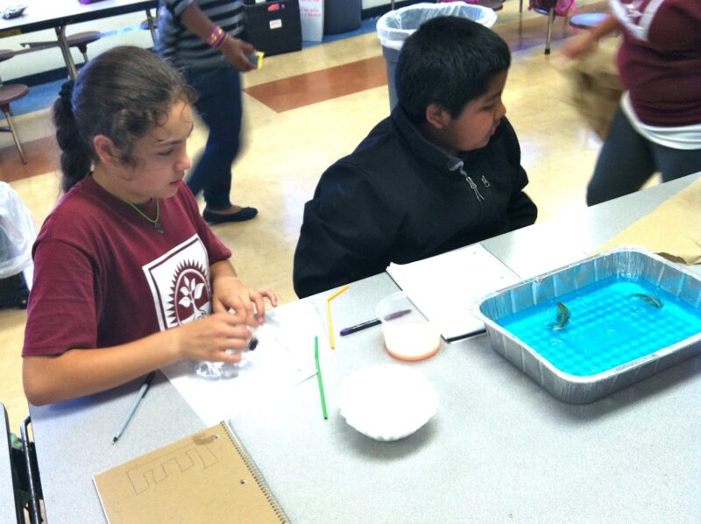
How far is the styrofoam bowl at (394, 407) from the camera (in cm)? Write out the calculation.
Edge pixels: (338, 402), (438, 402)
Physical size parallel to the image plane: about 13.3 cm
Apparent size = 438 - 338 = 100 px
Focal length: about 630 px
Distance from the camera = focal length * physical size / apparent size = 630 * 13.3 / 100 = 83.8 cm
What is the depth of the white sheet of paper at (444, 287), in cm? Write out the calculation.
Edge pixels: (418, 261), (480, 332)
Physical size parallel to the image plane: about 16.6 cm
Apparent size = sqrt((480 - 418)^2 + (332 - 261)^2) = 94 px
Distance from the camera = focal length * physical size / apparent size = 630 * 16.6 / 94 = 111.3 cm
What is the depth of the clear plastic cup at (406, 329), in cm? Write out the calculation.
Edge pixels: (378, 303), (429, 358)
Physical size parallel to the image plane: about 11.7 cm
Apparent size = sqrt((429 - 378)^2 + (358 - 303)^2) = 75 px
Distance from the camera = focal length * physical size / apparent size = 630 * 11.7 / 75 = 98.3 cm
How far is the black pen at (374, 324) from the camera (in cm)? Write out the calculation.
Edge pixels: (339, 334), (411, 310)
Physical size parallel to the image plane: about 12.2 cm
Apparent size = sqrt((411 - 339)^2 + (334 - 310)^2) = 76 px
Distance from the camera = focal length * physical size / apparent size = 630 * 12.2 / 76 = 101.1 cm
